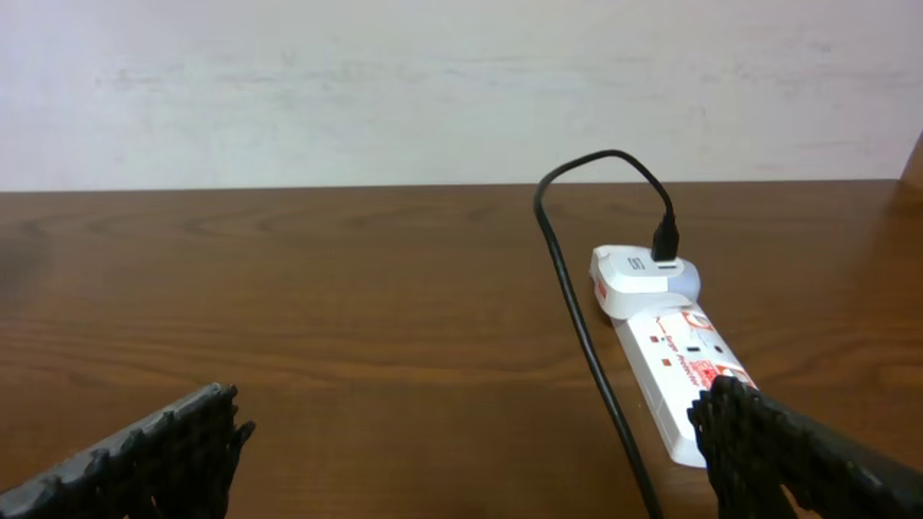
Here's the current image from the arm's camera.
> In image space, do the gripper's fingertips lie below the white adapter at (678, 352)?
Yes
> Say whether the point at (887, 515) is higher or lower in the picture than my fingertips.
Lower
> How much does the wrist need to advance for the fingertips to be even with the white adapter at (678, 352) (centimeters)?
18.1 centimeters
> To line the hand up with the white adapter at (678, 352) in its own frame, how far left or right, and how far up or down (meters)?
Right 0.144 meters / down 0.112 meters
